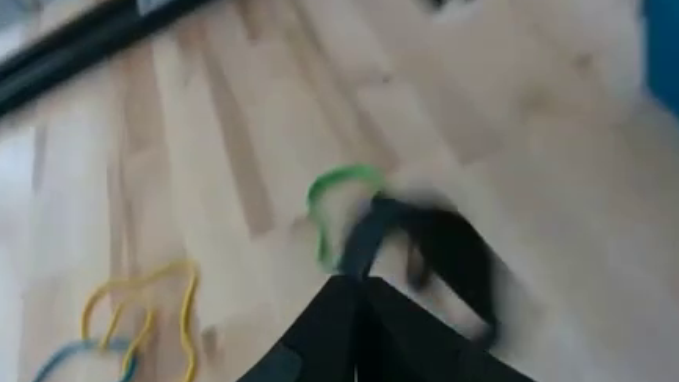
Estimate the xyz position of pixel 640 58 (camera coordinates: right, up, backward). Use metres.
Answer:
(0.169, 0.074, -0.296)

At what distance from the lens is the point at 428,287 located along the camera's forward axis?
10.18 inches

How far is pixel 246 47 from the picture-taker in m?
0.424

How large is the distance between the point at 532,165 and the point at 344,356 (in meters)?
0.238

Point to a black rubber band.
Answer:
[435, 243]

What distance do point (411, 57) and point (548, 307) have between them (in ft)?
0.638

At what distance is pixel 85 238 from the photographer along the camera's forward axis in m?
0.360

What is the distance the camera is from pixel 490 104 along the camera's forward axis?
1.022ft

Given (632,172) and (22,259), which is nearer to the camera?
(632,172)

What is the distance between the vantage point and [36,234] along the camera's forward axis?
1.246 feet

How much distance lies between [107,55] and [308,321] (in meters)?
0.491

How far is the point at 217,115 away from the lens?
1.275ft

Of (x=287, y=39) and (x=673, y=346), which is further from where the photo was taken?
(x=287, y=39)

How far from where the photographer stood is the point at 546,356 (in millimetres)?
225

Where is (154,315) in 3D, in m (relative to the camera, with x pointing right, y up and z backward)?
(-0.114, -0.076, -0.302)

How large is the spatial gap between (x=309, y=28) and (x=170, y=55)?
13.8 centimetres

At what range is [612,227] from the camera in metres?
0.248

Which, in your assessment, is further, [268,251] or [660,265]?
[268,251]
